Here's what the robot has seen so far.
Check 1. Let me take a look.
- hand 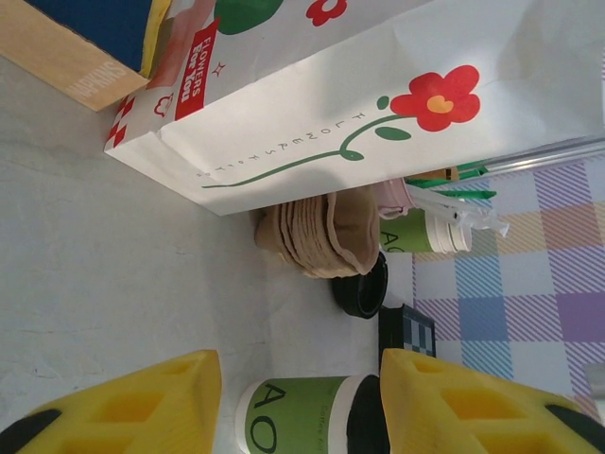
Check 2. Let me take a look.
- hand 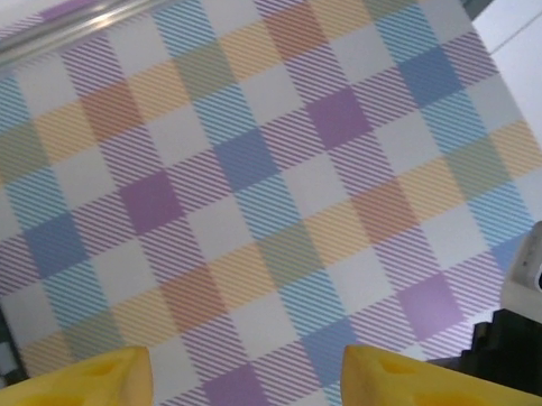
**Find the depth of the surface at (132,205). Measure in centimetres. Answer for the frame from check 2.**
73.2 cm

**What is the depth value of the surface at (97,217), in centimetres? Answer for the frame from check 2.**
72.5 cm

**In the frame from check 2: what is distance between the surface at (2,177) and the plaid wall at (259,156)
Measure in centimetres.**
44.1 cm

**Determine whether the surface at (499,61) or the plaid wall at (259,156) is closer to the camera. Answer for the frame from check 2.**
the plaid wall at (259,156)

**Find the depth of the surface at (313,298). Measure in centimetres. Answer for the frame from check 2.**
73.6 cm

